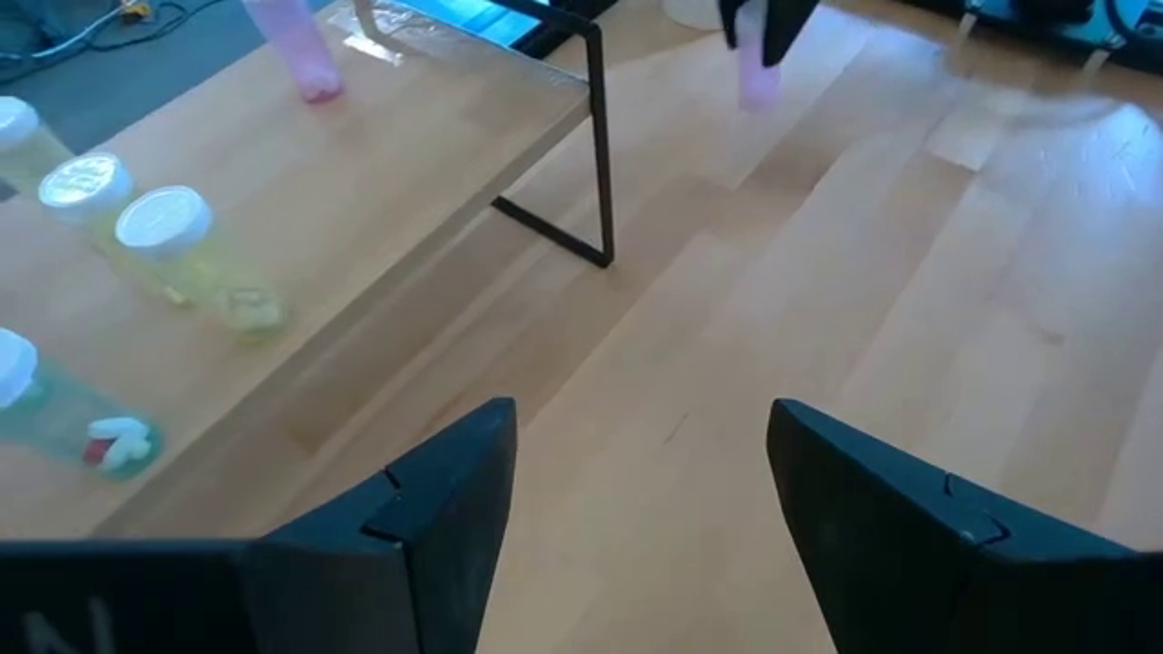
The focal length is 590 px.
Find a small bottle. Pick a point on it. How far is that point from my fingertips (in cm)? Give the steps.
Where the fingertips would meet: at (641, 435), depth ≈ 11.0 cm
Small bottle: at (168, 233), depth ≈ 18.5 cm
Forward = object depth - fingertip depth = 18.5 - 11.0 = 7.5 cm
Right of the fingertips ≈ -14.3 cm
Down from the fingertips ≈ -5.1 cm
Total distance = √(forward² + right² + down²) = √(7.5² + (-14.3)² + (-5.1)²) = 16.9 cm
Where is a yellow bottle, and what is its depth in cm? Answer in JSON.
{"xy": [33, 153], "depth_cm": 23.2}
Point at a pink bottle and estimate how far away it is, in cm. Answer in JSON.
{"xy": [320, 73], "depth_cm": 30.7}
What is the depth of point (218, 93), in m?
0.326
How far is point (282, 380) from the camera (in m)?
0.232
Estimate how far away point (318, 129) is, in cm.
30.4
